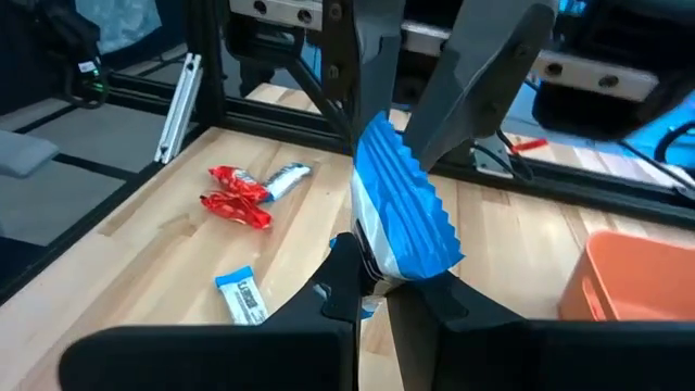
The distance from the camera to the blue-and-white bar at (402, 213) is 7 cm.
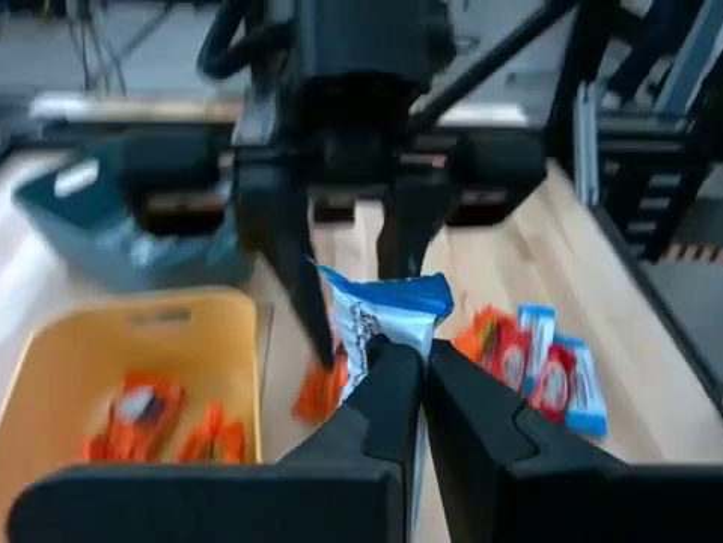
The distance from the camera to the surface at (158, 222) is 22 cm.
